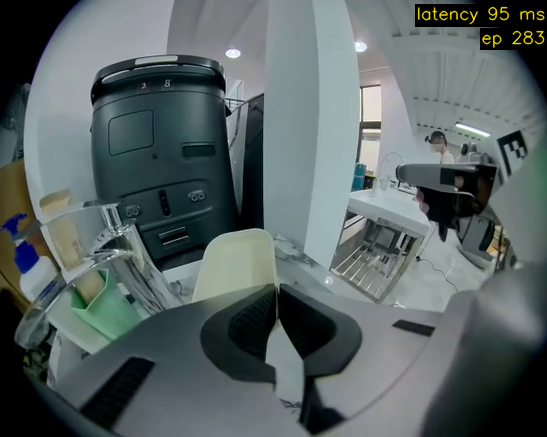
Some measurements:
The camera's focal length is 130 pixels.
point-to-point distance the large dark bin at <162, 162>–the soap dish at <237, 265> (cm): 43.1
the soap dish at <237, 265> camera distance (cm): 13.9
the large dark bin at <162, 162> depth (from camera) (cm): 31.5
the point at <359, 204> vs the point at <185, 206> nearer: point at <185, 206>
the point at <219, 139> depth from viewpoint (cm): 42.0
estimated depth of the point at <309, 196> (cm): 29.7
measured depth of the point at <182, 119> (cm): 30.2
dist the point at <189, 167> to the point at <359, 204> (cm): 78.7
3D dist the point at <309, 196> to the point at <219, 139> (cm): 40.4
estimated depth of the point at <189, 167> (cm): 37.5
